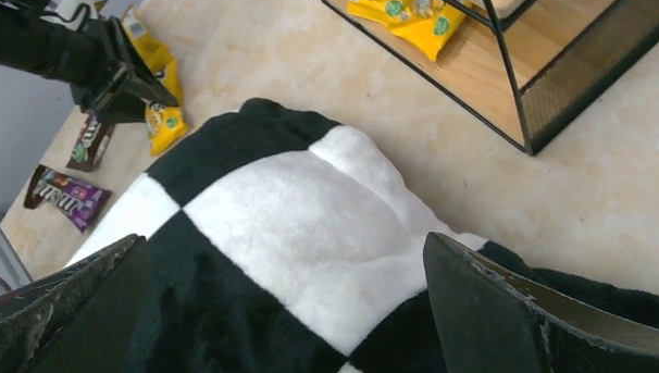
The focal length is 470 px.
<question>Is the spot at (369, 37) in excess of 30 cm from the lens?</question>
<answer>Yes</answer>
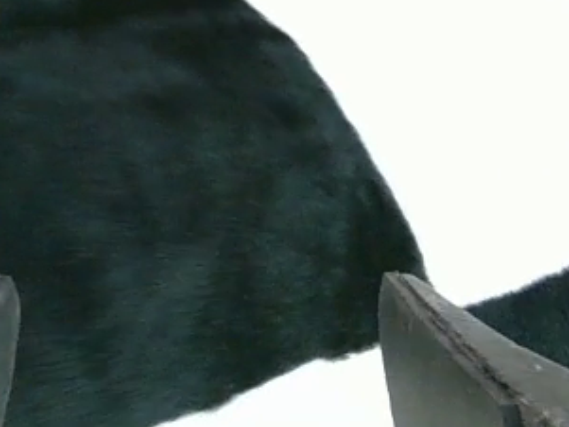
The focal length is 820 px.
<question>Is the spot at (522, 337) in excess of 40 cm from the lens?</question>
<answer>No</answer>
